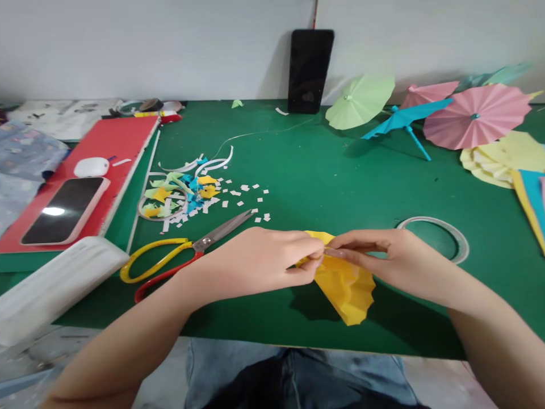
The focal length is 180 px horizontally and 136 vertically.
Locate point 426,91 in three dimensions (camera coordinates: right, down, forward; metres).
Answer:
(0.283, -0.275, 0.313)

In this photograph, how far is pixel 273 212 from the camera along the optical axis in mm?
287

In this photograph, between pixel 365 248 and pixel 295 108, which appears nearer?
pixel 365 248

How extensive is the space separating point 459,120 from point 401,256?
1.222ft

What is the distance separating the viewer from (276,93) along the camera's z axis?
44.3 cm

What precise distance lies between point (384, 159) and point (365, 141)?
67mm

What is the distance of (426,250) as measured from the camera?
0.14m

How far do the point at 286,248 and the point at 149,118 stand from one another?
1.684 feet

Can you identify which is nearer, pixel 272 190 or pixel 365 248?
pixel 365 248

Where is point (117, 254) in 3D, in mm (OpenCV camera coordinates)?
(-201, 87, 243)

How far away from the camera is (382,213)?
0.892 feet

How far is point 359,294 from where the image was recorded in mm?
208

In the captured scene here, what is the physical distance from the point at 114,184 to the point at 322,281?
0.39 meters

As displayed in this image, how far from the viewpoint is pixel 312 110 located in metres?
0.41

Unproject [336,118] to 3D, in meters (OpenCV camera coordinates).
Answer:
(0.138, -0.243, 0.375)

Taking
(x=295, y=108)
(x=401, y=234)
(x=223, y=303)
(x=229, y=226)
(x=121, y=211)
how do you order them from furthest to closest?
(x=295, y=108) > (x=121, y=211) > (x=229, y=226) > (x=223, y=303) > (x=401, y=234)

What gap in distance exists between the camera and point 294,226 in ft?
0.89

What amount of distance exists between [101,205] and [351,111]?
0.49 metres

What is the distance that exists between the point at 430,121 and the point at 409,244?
370 millimetres

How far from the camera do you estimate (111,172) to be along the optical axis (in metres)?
0.34

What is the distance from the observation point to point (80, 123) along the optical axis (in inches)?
17.62

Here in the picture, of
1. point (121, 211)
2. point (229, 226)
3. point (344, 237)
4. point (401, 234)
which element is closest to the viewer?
point (401, 234)
